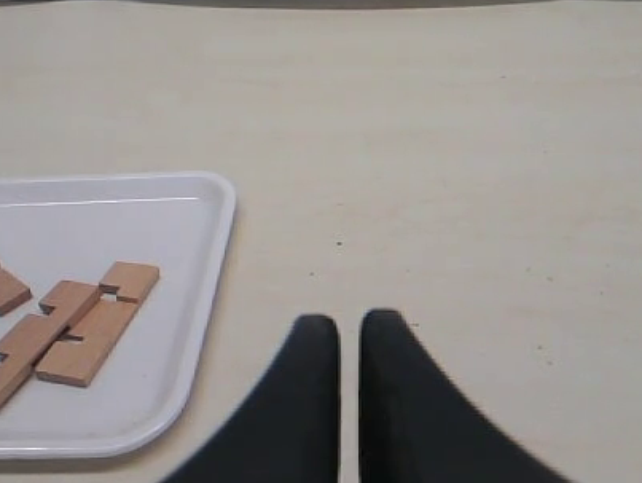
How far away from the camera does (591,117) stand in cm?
49.6

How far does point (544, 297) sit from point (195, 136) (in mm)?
252

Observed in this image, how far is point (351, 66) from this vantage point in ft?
1.88

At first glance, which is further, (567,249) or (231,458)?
(567,249)

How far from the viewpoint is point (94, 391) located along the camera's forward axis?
1.121 ft

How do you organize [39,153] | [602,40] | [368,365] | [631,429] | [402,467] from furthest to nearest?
[602,40]
[39,153]
[631,429]
[368,365]
[402,467]

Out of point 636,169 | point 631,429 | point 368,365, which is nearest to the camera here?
point 368,365

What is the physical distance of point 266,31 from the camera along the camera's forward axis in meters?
0.64

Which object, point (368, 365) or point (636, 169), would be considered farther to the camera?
point (636, 169)

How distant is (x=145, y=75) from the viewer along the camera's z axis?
58.8cm

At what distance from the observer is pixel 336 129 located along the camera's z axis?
1.656ft

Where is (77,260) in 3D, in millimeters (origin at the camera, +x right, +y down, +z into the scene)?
(-127, 10, 413)

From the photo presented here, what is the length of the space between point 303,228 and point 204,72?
216mm

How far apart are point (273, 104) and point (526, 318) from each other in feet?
0.83

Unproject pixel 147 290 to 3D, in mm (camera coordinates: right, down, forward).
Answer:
(-85, 24, 389)

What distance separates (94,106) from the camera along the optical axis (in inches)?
21.80

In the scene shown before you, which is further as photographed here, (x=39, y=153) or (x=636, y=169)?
(x=39, y=153)

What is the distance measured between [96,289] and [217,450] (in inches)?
12.76

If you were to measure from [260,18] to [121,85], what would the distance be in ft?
0.48

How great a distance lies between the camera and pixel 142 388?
342 mm

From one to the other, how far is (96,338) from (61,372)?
22 mm

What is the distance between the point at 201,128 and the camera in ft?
1.70

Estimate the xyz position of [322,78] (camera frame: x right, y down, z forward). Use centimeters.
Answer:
(0.1, -11.8, 56.2)
